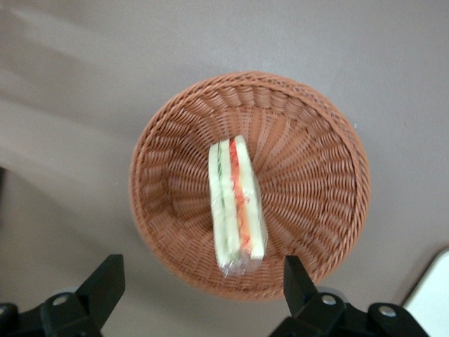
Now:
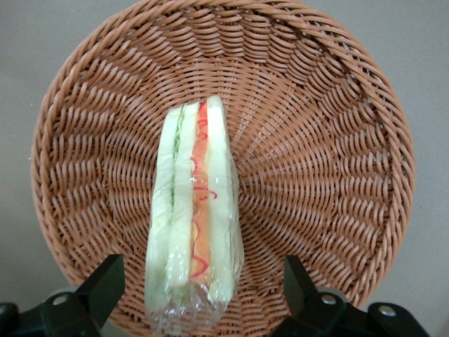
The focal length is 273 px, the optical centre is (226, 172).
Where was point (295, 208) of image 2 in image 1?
[298, 199]
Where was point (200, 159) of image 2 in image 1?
[237, 179]
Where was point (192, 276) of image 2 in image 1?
[242, 246]
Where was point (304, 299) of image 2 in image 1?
on the gripper
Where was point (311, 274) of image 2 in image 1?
[313, 242]
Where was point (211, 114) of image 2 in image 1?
[239, 149]
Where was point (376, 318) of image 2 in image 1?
on the gripper
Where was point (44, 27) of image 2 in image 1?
[121, 96]
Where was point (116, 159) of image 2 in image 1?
[177, 178]
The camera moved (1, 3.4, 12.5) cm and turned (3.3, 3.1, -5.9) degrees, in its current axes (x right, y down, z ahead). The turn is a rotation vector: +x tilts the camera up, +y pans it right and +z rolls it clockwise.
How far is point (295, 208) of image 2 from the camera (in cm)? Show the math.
In image 1: (298, 199)
Lens distortion: small
Corrected for the turn = (298, 199) rotated by (-3.3, -3.1, 5.9) degrees = (279, 221)
Disparity in x = 279 − 295 = -16 px
Pixels from centre = 279 − 226 = 53 px
Depth = (focal length × move right − pixels from centre × move ahead) ÷ disparity = (273 × 1 − 53 × 12.5) ÷ (-16) = (273 − 662.5) ÷ (-16) = -389.5 ÷ (-16) = 24.3 cm
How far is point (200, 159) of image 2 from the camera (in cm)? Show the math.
In image 1: (237, 179)
Lens distortion: small
Corrected for the turn = (237, 179) rotated by (-3.3, -3.1, 5.9) degrees = (221, 195)
Disparity in y = 195 − 159 = 36 px
Pixels from centre = 195 − 172 = 23 px
Depth = (focal length × move down − pixels from centre × move ahead) ÷ disparity = (273 × 3.4 − 23 × 12.5) ÷ 36 = (928.2 − 287.5) ÷ 36 = 640.7 ÷ 36 = 17.8 cm
